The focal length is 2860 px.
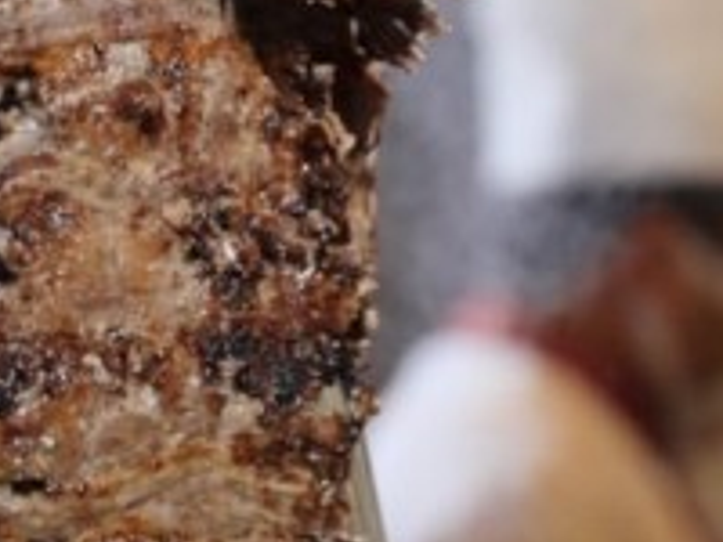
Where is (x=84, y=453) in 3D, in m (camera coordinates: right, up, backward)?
(-0.10, -0.06, -0.99)

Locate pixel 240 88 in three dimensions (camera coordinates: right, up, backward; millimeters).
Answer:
(-44, 66, -1033)

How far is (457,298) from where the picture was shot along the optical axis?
3553mm

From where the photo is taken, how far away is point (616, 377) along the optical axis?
3.45 metres

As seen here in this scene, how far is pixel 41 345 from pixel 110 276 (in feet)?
0.12

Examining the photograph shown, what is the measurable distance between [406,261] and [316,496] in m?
2.11

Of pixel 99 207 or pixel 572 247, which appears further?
pixel 572 247

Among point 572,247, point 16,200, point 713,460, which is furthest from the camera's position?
point 713,460

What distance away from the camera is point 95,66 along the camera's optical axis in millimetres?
981

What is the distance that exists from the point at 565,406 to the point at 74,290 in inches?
90.7

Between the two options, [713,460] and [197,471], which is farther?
[713,460]

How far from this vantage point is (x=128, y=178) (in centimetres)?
99

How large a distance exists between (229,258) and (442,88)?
7.16 ft

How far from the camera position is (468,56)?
3674 millimetres

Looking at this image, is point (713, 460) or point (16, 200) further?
point (713, 460)

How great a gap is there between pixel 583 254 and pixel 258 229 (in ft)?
8.42

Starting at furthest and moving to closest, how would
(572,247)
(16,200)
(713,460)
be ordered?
(713,460) > (572,247) > (16,200)

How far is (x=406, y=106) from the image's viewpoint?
9.76 feet

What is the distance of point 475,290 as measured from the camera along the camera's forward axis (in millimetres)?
3606

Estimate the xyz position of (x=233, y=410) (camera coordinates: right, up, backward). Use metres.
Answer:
(-0.05, -0.05, -1.04)

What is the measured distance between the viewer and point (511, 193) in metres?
3.74

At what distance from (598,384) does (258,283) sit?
2.37 meters

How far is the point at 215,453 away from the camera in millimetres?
1033
